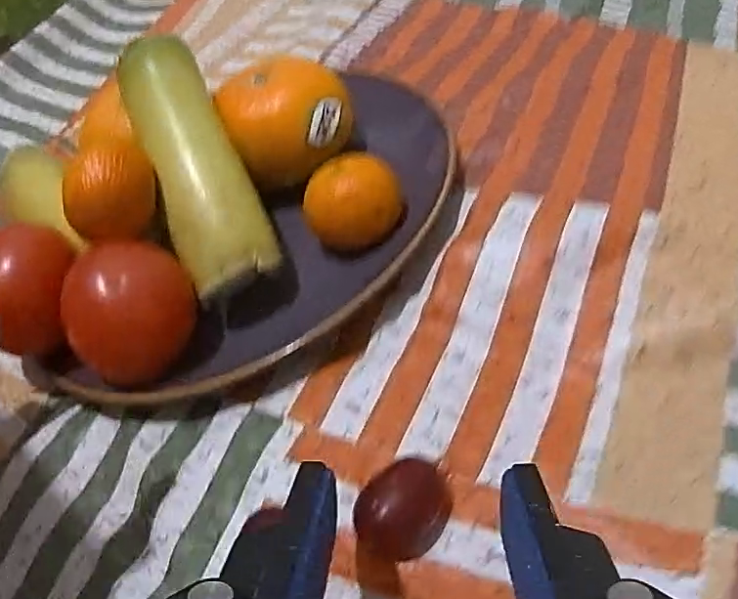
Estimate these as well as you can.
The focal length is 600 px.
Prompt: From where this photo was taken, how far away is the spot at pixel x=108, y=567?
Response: Approximately 15.5 cm.

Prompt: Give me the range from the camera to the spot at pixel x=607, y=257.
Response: Approximately 18.9 cm.

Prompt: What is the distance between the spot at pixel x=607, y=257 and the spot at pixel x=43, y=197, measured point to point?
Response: Approximately 22.3 cm.

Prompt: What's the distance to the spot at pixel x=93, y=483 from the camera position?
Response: Approximately 17.8 cm.

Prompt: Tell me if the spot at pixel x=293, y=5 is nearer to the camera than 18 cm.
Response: No.

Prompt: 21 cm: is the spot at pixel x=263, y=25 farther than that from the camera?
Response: Yes.

